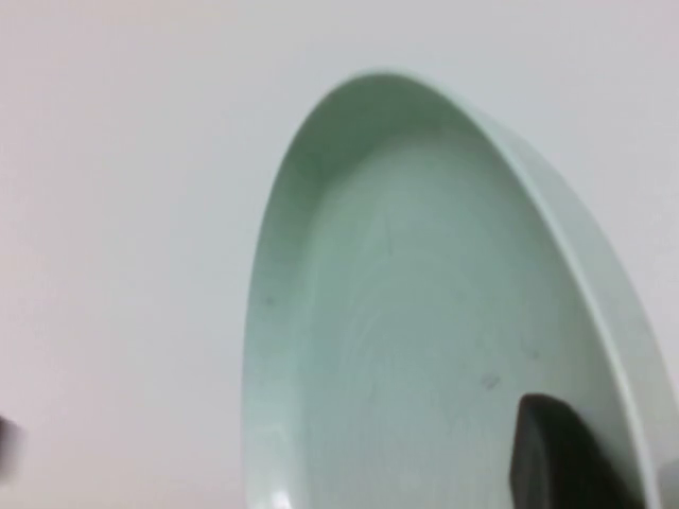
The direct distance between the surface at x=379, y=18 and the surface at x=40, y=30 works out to 12.8 inches.
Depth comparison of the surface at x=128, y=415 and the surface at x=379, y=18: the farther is the surface at x=128, y=415.
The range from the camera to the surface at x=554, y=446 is 3.7 inches.
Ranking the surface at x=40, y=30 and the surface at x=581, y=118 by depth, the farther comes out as the surface at x=40, y=30.
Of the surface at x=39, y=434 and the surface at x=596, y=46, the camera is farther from the surface at x=39, y=434.
